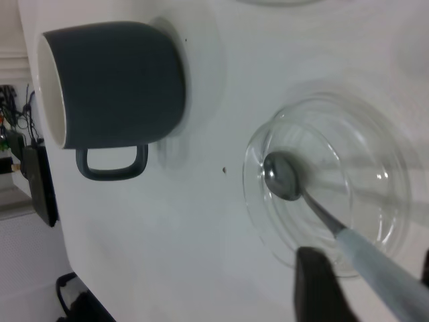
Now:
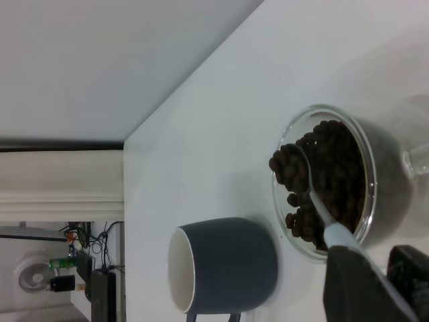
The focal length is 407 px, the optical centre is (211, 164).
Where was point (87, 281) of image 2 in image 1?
[21, 159]
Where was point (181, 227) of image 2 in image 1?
[45, 35]
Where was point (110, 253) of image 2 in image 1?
[36, 127]
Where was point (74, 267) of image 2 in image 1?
[9, 149]
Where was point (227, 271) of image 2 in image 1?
[111, 85]
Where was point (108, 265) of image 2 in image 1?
[36, 139]
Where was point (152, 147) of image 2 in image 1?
out of view
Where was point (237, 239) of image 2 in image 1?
[124, 44]
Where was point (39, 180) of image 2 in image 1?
out of view
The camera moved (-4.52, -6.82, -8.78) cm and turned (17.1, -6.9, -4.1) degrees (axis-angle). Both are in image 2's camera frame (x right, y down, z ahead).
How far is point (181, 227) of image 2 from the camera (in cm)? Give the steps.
Match in image 1: (45, 35)
Lens distortion: small
Without the rotation = (45, 35) rotated by (-17.1, 6.9, 4.1) degrees = (111, 154)
Parallax in y = 154 - 227 = -73 px
Pixels from centre = 154 - 164 = -10 px
Depth = (focal length · move down - pixels from centre · move ahead) / parallax = (407 · (-6.82) - (-10) · (-8.78)) / (-73) = (-2775.74 - 87.8) / (-73) = -2863.54 / (-73) = 39.2 cm
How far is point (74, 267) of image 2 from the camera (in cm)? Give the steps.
Match in image 1: (9, 149)
Lens distortion: small
Without the rotation = (9, 149) rotated by (-17.1, 6.9, 4.1) degrees = (60, 258)
Parallax in x = 60 - 74 = -14 px
Pixels from centre = 60 - 211 = -151 px
Depth = (focal length · move right - pixels from centre · move ahead) / parallax = (407 · (-4.52) - (-151) · (-8.78)) / (-14) = (-1839.64 - 1325.78) / (-14) = -3165.42 / (-14) = 226.1 cm
